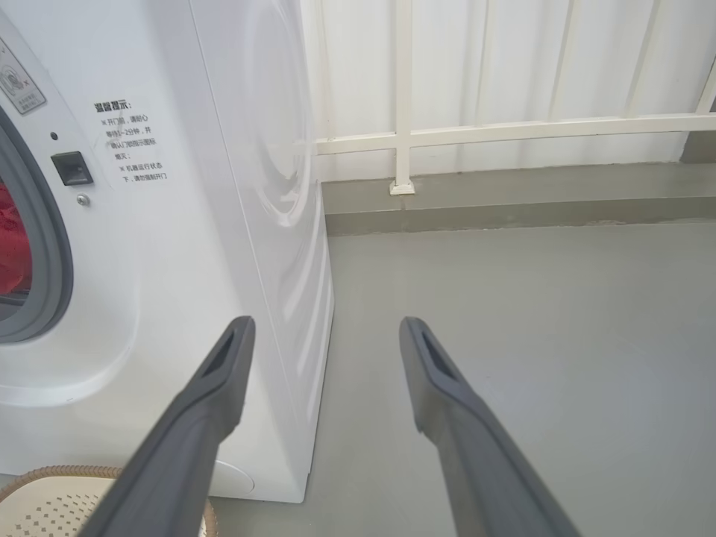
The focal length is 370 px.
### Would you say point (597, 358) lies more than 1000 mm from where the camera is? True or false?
False

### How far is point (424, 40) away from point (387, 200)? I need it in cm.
39.3 cm

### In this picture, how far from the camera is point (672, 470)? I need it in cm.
47.9 cm

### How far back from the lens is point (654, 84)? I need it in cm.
95.1 cm

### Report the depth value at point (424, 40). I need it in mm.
902 mm

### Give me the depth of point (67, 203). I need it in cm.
23.0 cm

